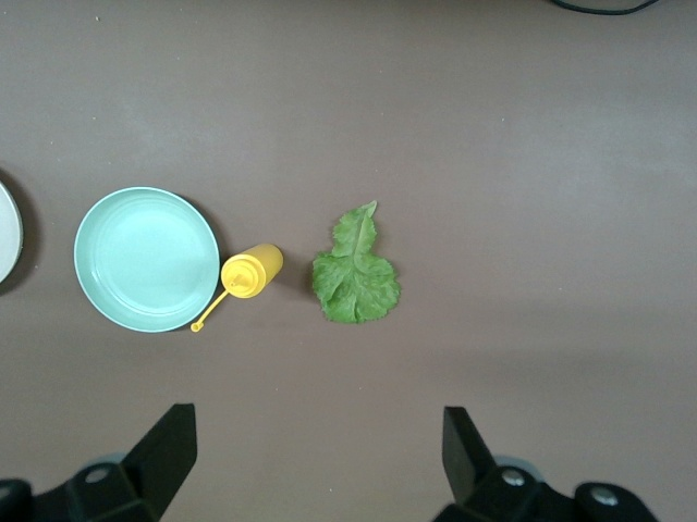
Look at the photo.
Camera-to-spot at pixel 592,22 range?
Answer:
53.3 centimeters
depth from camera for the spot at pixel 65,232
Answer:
58.8 centimeters
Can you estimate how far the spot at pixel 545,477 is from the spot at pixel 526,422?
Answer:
9.6 centimeters
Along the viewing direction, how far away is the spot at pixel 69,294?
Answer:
60.1 centimeters
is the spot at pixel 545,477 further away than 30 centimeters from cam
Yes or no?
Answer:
Yes
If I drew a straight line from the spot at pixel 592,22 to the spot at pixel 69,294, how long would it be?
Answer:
80.0 centimeters
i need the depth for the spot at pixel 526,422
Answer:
61.5 centimeters
